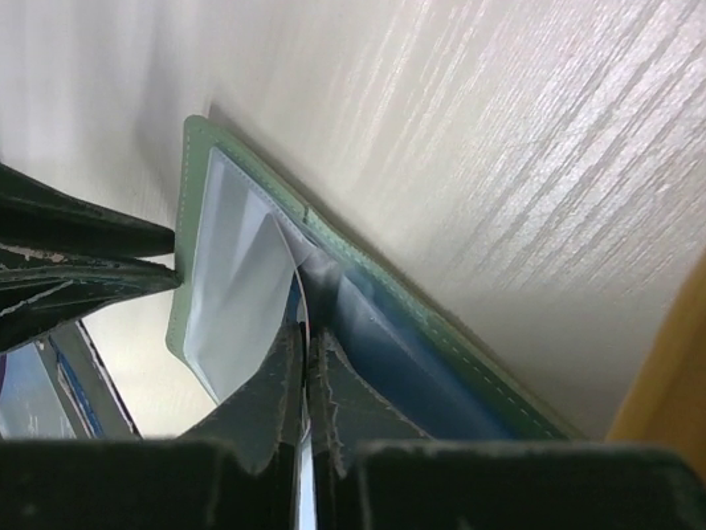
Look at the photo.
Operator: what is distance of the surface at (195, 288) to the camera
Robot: Estimated at 199 mm.
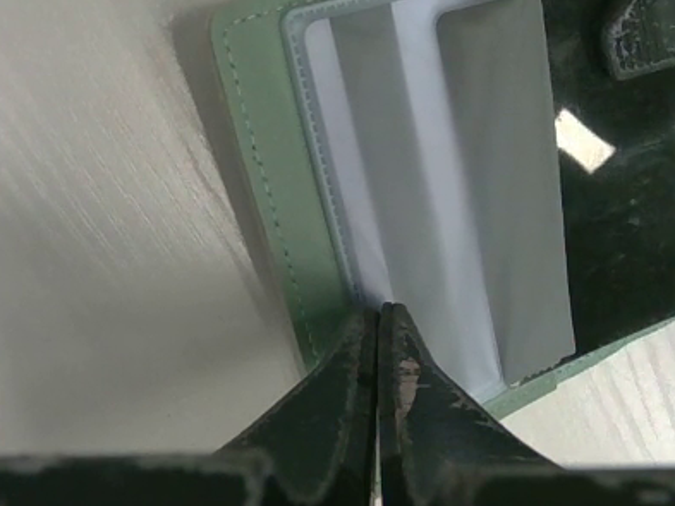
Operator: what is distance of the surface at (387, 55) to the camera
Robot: Estimated at 139 mm.
